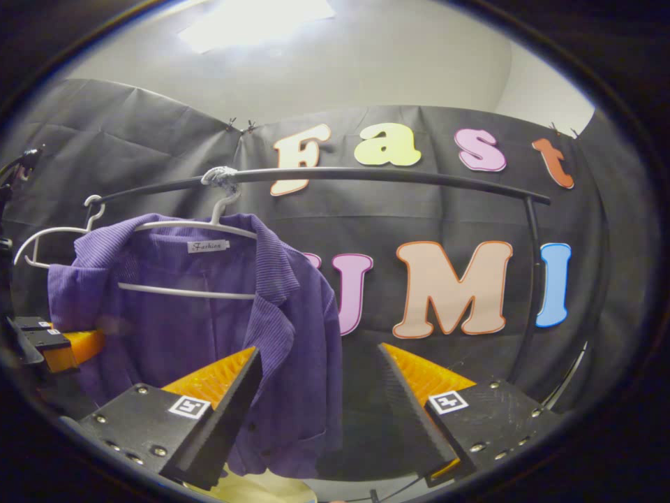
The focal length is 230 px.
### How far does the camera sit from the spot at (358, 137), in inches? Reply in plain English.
Measured from the camera, the spot at (358, 137) is 31 in away.

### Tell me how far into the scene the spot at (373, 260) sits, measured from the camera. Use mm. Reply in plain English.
In this image, the depth of the spot at (373, 260) is roughly 676 mm.

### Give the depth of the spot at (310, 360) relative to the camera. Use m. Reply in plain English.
Relative to the camera, the spot at (310, 360) sits at a depth of 0.29 m.

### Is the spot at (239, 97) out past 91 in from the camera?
no

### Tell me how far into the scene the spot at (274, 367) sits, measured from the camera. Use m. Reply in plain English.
The camera is separated from the spot at (274, 367) by 0.23 m.

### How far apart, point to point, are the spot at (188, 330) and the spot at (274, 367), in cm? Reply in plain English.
The 3D distance between the spot at (188, 330) and the spot at (274, 367) comes to 13 cm.

